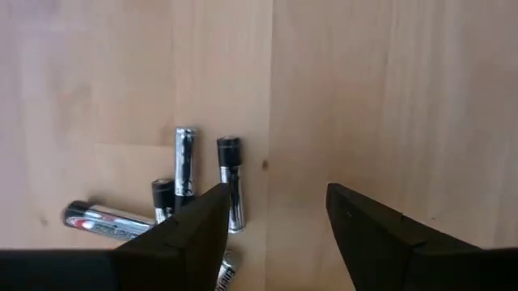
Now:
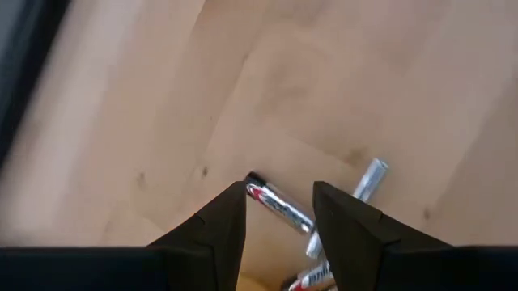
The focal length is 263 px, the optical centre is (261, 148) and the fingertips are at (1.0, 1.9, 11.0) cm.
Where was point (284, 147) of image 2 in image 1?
[97, 159]
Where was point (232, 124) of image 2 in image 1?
[41, 158]
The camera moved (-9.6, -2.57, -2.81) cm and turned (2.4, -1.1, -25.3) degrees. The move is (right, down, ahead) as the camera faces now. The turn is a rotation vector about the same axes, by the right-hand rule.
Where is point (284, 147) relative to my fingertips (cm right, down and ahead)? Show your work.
In image 1: (97, 159)
Lens distortion: small
Without the rotation = (97, 159) rotated by (-2.4, 1.1, 25.3) degrees = (113, 100)
Disparity in x = 113 - 284 = -171 px
Pixels from centre = 113 - 261 = -148 px
Depth = (focal length * move right - pixels from centre * move ahead) / disparity = (263 * (-9.6) - (-148) * (-2.81)) / (-171) = (-2524.8 - 415.88) / (-171) = -2940.68 / (-171) = 17.2 cm
Right of the camera = (x - centre x) * depth / focal length = (284 - 261) * 17.2 / 263 = 1.5 cm
Down from the camera = (y - centre y) * depth / focal length = (147 - 148) * 17.2 / 263 = -0.1 cm
From the fingertips = (right, down, depth) - fingertips = (1.5, -0.1, 17.2) - (1.0, 1.9, 11.0) = (0.5, -2.0, 6.2) cm
If I closed now, would that point be between the fingertips? no
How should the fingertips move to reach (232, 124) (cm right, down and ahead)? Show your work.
In image 1: (41, 158)
Lens distortion: small
Without the rotation = (41, 158) rotated by (-2.4, 1.1, 25.3) degrees = (64, 76)
Disparity in x = 64 - 232 = -168 px
Pixels from centre = 64 - 261 = -197 px
Depth = (focal length * move right - pixels from centre * move ahead) / disparity = (263 * (-9.6) - (-197) * (-2.81)) / (-168) = (-2524.8 - 553.57) / (-168) = -3078.37 / (-168) = 18.3 cm
Right of the camera = (x - centre x) * depth / focal length = (232 - 261) * 18.3 / 263 = -2.0 cm
Down from the camera = (y - centre y) * depth / focal length = (124 - 148) * 18.3 / 263 = -1.7 cm
From the fingertips = (right, down, depth) - fingertips = (-2.0, -1.7, 18.3) - (1.0, 1.9, 11.0) = (-3.0, -3.6, 7.3) cm
If I closed now, would that point be between the fingertips? no
